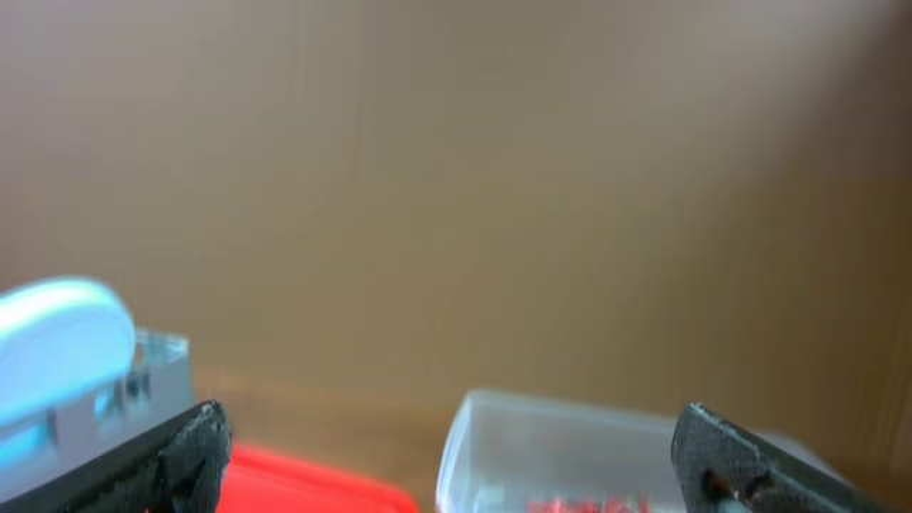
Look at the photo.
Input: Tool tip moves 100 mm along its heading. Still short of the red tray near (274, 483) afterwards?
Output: Yes
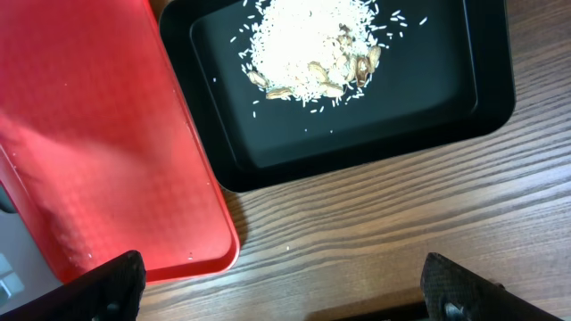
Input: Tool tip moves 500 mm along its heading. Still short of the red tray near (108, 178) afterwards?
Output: No
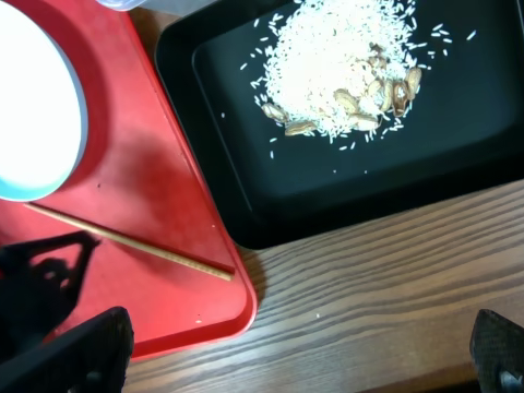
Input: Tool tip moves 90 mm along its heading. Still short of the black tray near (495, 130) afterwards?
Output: Yes
